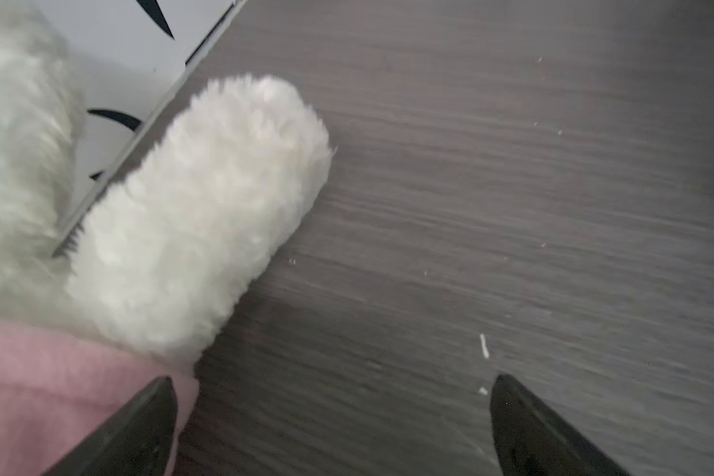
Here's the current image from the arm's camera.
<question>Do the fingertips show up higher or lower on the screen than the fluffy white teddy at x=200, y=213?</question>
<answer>lower</answer>
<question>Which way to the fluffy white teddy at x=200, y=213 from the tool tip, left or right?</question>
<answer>left</answer>
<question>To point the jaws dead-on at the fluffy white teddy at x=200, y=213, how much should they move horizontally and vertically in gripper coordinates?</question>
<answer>left: 42 mm; up: 39 mm</answer>
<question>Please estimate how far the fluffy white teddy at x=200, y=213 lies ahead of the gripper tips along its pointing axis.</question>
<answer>about 34 mm</answer>
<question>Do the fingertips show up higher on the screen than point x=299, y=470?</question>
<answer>yes</answer>
